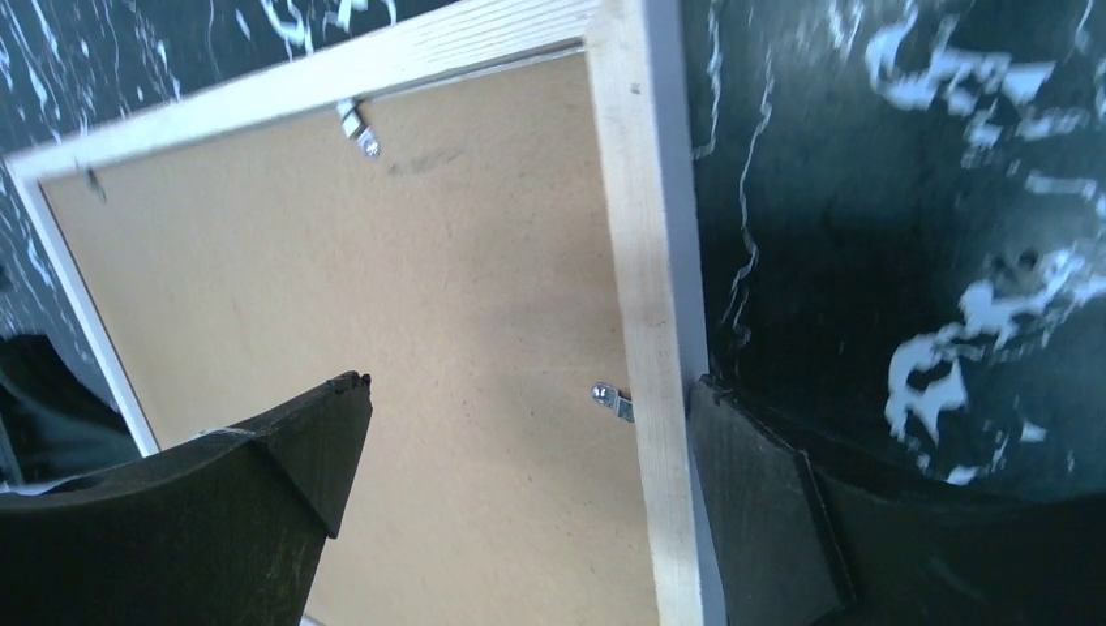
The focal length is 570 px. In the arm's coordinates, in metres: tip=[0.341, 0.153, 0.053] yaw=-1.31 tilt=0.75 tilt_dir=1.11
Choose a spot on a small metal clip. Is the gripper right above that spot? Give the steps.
Small metal clip: pixel (604, 394)
Spot straight below the gripper: (587, 341)
Offset right in the picture ≈ 0.007 m
Offset up in the picture ≈ -0.017 m
Picture right, in the arm's axes = (cos(yaw), sin(yaw)) = (cos(-1.31), sin(-1.31)) = (0.258, -0.966)
Picture up, in the arm's axes = (-sin(yaw), cos(yaw)) = (0.966, 0.258)
Move = offset right × picture right + offset up × picture up = 0.007 × (0.258, -0.966) + (-0.017) × (0.966, 0.258) = (-0.015, -0.011) m
Goal = tip + move = (0.341, 0.153) + (-0.015, -0.011) = (0.326, 0.142) m
Length of the move = √((-0.015)² + (-0.011)²) = 0.019 m
Lined up (within 0.02 m)? 0.019 < 0.02, so yes
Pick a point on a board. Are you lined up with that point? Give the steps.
Board: pixel (290, 261)
Spot straight below the gripper: (587, 341)
Offset right in the picture ≈ -0.149 m
Offset up in the picture ≈ 0.000 m
Picture right, in the arm's axes = (cos(yaw), sin(yaw)) = (cos(-1.31), sin(-1.31)) = (0.258, -0.966)
Picture up, in the arm's axes = (-sin(yaw), cos(yaw)) = (0.966, 0.258)
Move = offset right × picture right + offset up × picture up = -0.149 × (0.258, -0.966) + 0.000 × (0.966, 0.258) = (-0.038, 0.144) m
Goal = tip + move = (0.341, 0.153) + (-0.038, 0.144) = (0.303, 0.297) m
Length of the move = √((-0.038)² + 0.144²) = 0.149 m
Lined up (within 0.02 m)? 0.149 ≥ 0.02, so no
